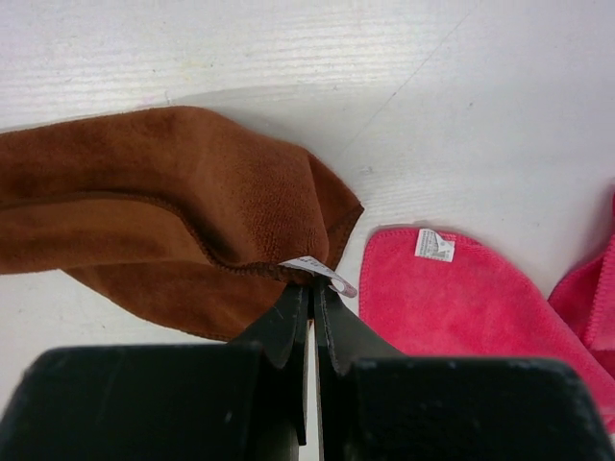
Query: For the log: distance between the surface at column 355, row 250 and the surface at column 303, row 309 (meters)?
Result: 0.165
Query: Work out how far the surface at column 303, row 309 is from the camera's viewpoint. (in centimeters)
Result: 10.6
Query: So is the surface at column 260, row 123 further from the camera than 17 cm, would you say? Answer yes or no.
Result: yes
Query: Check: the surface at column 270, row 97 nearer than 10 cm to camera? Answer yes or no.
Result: no
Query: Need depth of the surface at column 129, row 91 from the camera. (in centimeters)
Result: 23.1
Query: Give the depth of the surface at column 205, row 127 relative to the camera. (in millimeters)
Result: 221
